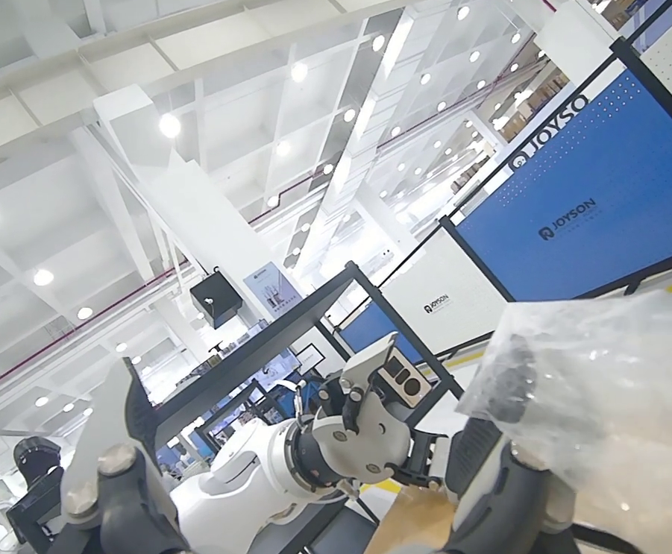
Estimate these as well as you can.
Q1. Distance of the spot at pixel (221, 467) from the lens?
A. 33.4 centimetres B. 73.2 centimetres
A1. A

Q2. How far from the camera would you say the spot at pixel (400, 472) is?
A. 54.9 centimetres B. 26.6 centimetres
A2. B

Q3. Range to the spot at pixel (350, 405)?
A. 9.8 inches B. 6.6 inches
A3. A

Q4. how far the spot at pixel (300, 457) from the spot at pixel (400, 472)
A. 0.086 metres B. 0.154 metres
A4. A

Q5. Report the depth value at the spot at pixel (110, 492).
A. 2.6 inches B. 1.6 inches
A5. A

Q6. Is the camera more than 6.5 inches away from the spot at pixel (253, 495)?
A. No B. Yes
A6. B

